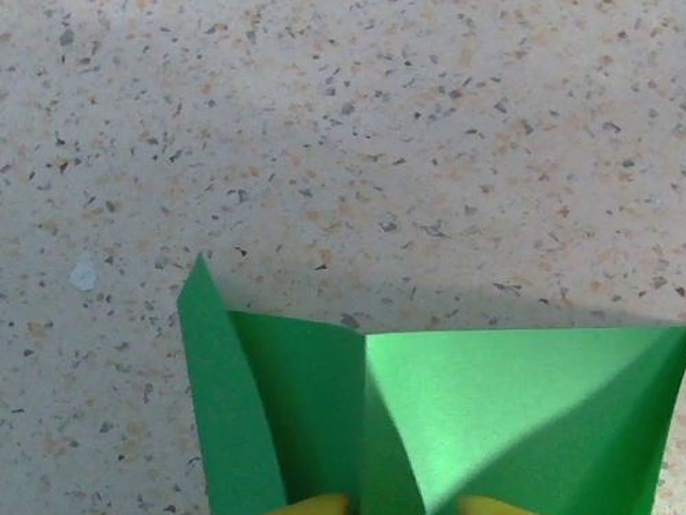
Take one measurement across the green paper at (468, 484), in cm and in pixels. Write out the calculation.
Actual size: about 10.6 cm
Opposite edges: (201, 449), (650, 509)
Size in pixels = sqrt((650 - 201)^2 + (509 - 449)^2) = 453 px
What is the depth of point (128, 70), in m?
0.15
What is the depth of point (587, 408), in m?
0.12
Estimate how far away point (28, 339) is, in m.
0.14
